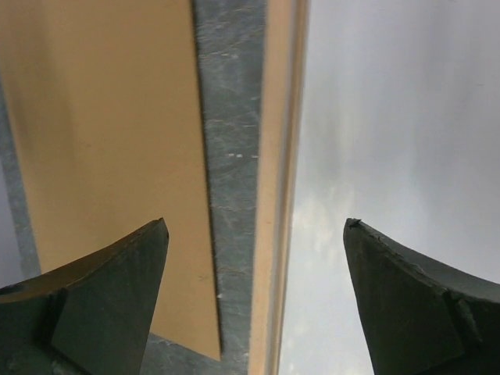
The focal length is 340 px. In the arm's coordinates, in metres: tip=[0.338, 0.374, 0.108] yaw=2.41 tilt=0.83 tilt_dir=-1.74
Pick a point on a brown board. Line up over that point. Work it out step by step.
Brown board: at (95, 56)
Where the gripper would land: (327, 187)
Gap right in the picture ≈ -0.225 m
Gap up in the picture ≈ 0.103 m
Picture right, in the arm's axes = (cos(yaw), sin(yaw)) = (cos(2.41), sin(2.41)) = (-0.744, 0.668)
Picture up, in the arm's axes = (-sin(yaw), cos(yaw)) = (-0.668, -0.744)
Move = gap right × picture right + gap up × picture up = -0.225 × (-0.744, 0.668) + 0.103 × (-0.668, -0.744) = (0.099, -0.227) m
New position = tip + move = (0.338, 0.374) + (0.099, -0.227) = (0.437, 0.147) m
Length of the move = √(0.099² + (-0.227)²) = 0.248 m
Already lined up (within 0.02 m)? 0.248 ≥ 0.02, so no
